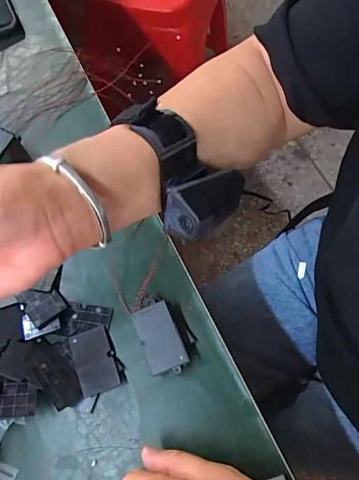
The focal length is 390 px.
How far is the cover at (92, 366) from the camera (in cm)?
30.3
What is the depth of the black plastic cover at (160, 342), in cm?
30.1
